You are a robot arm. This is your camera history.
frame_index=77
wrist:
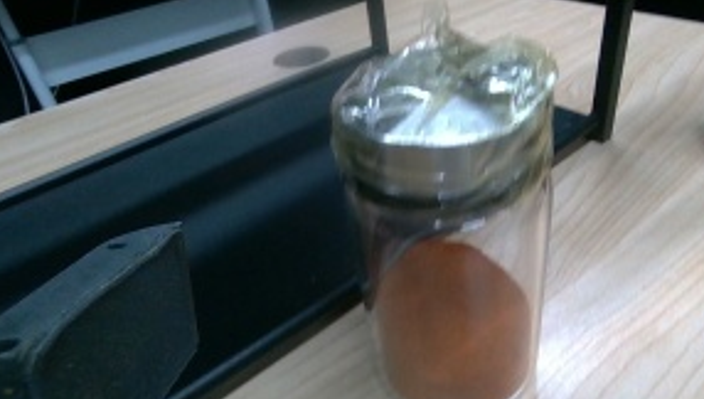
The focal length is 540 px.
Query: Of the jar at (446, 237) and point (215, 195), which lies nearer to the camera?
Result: the jar at (446, 237)
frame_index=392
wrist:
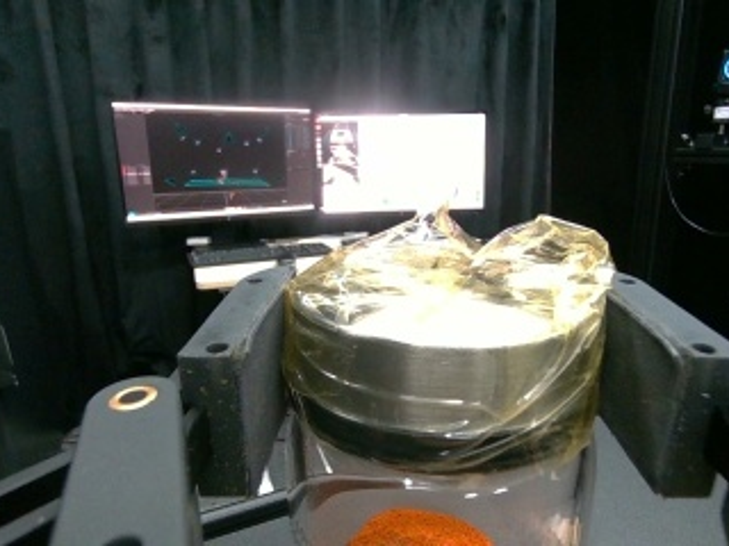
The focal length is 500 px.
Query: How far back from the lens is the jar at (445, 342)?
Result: 69 millimeters
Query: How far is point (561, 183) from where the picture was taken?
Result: 1514 millimeters
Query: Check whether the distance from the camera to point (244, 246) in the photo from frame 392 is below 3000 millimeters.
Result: yes
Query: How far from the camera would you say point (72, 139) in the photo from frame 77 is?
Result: 378 millimeters
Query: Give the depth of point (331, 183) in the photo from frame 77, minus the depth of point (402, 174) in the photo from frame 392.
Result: -1738 millimeters
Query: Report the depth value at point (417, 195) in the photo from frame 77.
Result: 129 millimeters
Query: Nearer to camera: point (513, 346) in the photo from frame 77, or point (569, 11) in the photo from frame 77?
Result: point (513, 346) in the photo from frame 77
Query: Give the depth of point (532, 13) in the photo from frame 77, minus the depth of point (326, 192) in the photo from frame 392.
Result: -1526 millimeters
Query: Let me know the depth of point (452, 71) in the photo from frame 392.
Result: 2174 millimeters
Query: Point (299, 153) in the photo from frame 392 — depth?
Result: 1949 millimeters
